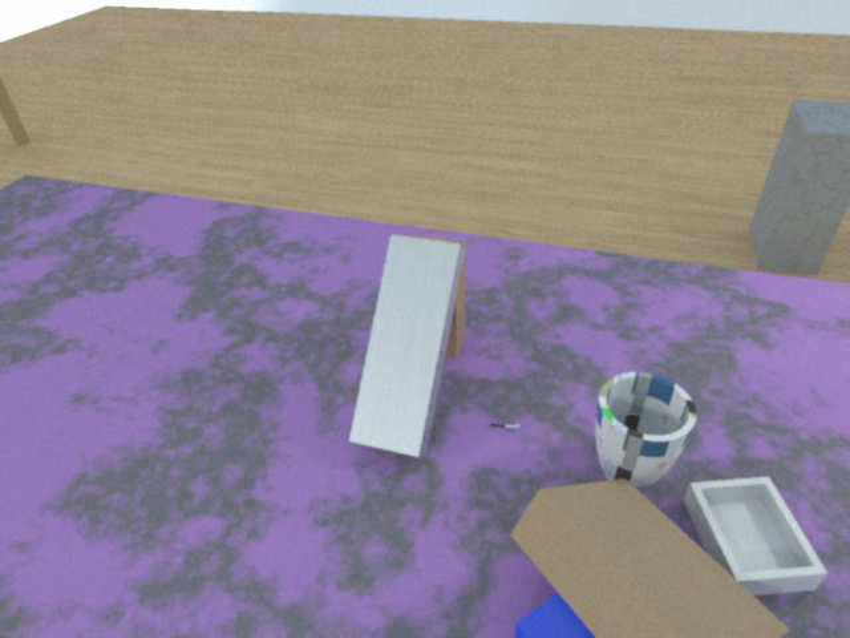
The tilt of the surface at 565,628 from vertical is 90 deg.
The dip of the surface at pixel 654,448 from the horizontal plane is 89 deg.
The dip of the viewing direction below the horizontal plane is 39 deg.
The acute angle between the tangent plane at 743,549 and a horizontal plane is 0 deg.
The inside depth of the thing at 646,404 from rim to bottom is 67 mm.
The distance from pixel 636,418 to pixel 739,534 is 104 mm.
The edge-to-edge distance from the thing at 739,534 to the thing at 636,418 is 16 mm.
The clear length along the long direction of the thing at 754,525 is 63 mm.
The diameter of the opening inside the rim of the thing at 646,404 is 56 mm.
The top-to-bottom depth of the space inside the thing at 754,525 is 16 mm.
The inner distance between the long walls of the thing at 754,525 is 47 mm.
